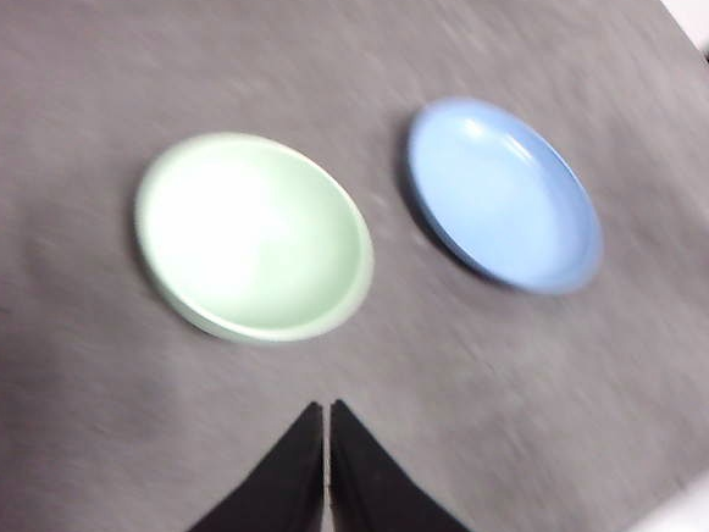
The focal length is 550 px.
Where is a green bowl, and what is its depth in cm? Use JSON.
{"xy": [251, 234], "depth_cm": 38.2}
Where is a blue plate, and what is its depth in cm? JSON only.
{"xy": [502, 193], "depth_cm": 52.1}
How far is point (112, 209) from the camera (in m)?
0.35
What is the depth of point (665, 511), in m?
0.43
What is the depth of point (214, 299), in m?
0.34
